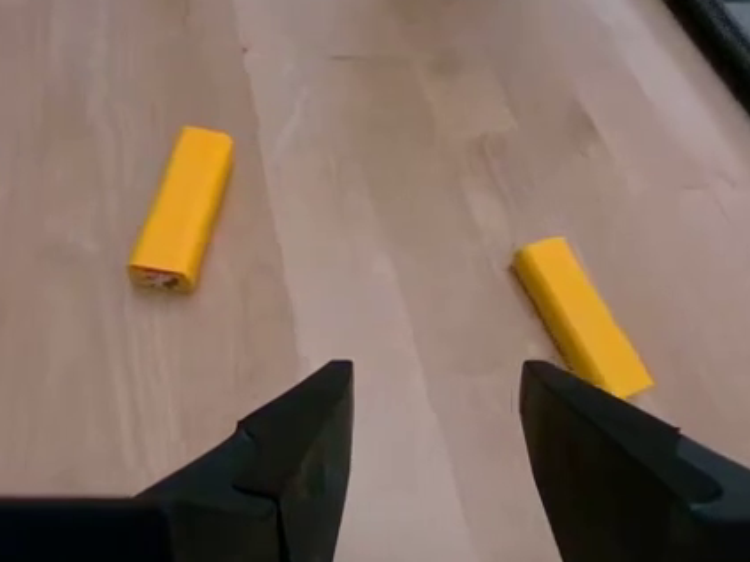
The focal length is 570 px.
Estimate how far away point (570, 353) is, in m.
0.238
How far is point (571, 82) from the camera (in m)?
0.343
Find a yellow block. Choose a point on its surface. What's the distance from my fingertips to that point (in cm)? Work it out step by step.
Where the fingertips would meet: pixel (444, 379), depth ≈ 10.9 cm
Yellow block: pixel (594, 348), depth ≈ 23.3 cm
Ahead = object depth - fingertip depth = 23.3 - 10.9 = 12.4 cm
Right of the fingertips ≈ 7.3 cm
Down from the fingertips ≈ 0.9 cm
Total distance = √(ahead² + right² + down²) = √(12.4² + 7.3² + 0.9²) = 14.4 cm
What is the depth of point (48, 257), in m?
0.226
